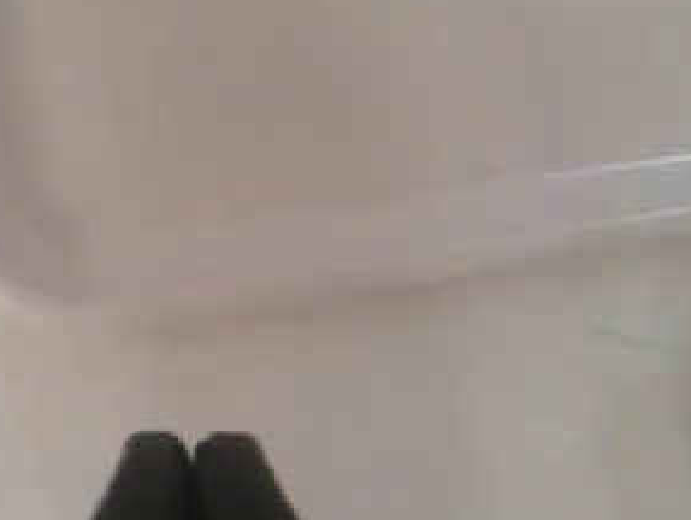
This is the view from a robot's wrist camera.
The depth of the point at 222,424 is 0.261 m.
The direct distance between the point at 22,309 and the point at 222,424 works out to 0.052 m.
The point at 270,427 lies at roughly 0.267 m from the camera.
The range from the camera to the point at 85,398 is 0.246 m.
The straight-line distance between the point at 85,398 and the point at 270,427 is 0.044 m.
